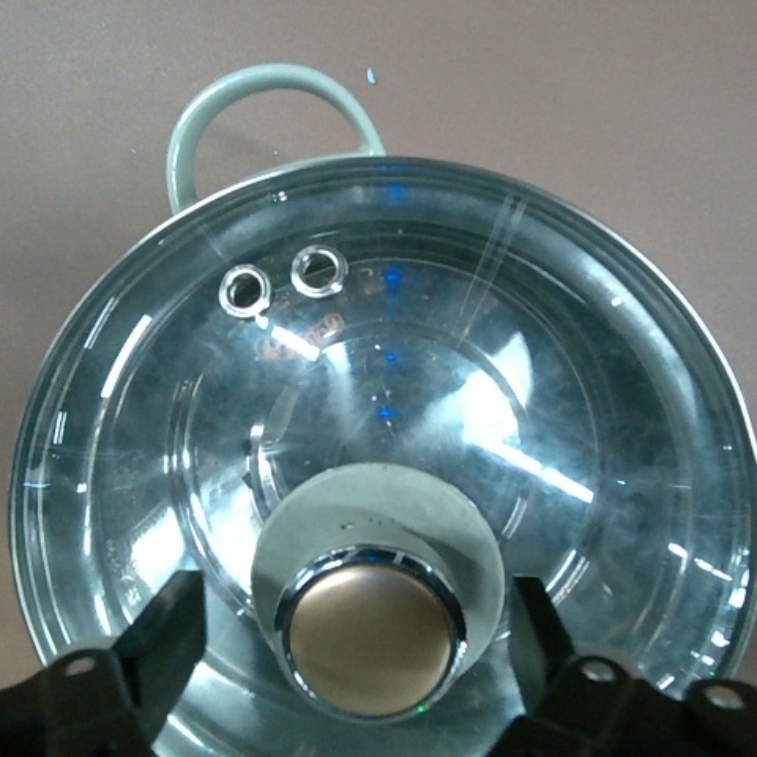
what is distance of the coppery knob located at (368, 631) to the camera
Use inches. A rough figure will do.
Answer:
5 in
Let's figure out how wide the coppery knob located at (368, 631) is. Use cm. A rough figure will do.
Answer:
4 cm
